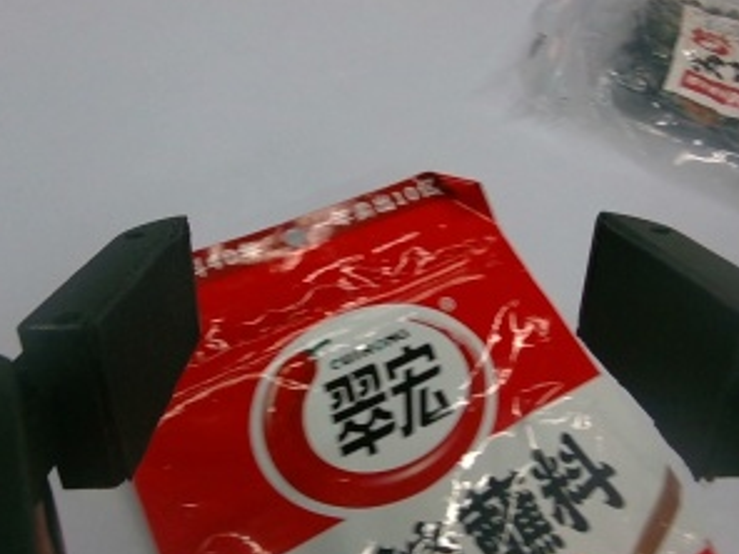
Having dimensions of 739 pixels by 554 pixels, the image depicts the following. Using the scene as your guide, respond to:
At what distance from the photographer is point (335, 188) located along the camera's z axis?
0.235 m

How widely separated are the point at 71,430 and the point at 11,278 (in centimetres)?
14.9

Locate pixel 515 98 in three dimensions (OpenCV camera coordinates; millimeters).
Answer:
(77, -94, 285)

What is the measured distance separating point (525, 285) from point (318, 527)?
0.116 metres

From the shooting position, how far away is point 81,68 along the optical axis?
254mm

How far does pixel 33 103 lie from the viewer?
0.238m

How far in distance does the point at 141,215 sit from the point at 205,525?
0.122 meters

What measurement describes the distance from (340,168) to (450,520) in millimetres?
149

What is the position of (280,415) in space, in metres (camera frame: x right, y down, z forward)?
(-0.028, 0.044, 0.171)

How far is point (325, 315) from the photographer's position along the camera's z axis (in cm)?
18.9

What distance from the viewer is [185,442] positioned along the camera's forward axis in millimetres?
162

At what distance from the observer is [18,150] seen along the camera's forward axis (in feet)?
0.729

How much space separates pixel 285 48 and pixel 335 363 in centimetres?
18.2

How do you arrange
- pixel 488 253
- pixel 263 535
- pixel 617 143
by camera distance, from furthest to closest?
1. pixel 617 143
2. pixel 488 253
3. pixel 263 535

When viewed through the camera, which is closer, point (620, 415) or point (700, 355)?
point (700, 355)

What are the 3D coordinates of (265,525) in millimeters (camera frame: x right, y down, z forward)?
(-30, 71, 155)

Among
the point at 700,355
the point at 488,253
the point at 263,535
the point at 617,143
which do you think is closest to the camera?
the point at 700,355

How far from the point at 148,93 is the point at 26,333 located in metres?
0.213

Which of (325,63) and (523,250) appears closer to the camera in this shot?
(523,250)

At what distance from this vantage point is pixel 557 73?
0.935 ft

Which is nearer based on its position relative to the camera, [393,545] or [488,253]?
[393,545]

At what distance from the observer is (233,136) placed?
0.801ft

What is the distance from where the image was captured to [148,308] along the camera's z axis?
83mm
